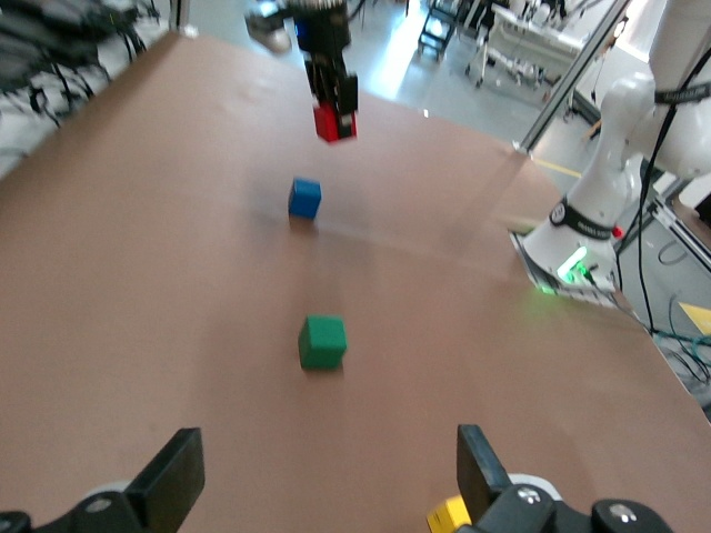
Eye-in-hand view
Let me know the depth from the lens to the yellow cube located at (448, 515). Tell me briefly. It's 43.9 cm away.
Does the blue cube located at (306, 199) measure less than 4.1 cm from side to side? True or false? false
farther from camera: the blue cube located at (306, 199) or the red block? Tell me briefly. I'd go with the blue cube.
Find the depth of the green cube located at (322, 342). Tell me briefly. 54.5 cm from the camera.
